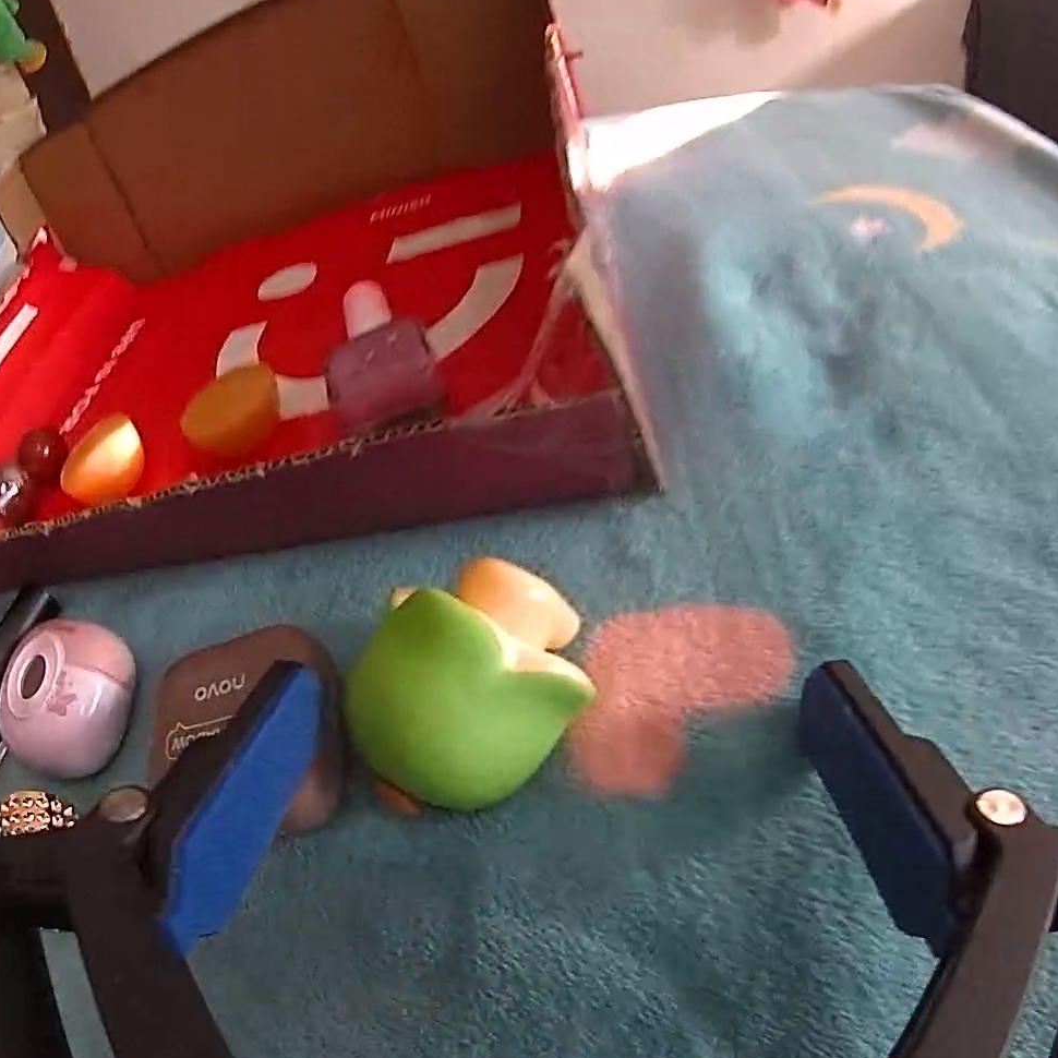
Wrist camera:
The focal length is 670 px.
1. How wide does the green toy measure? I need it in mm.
38mm
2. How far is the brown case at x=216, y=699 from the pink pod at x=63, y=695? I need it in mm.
53mm
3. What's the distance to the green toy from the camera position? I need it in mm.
106mm
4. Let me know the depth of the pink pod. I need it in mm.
132mm
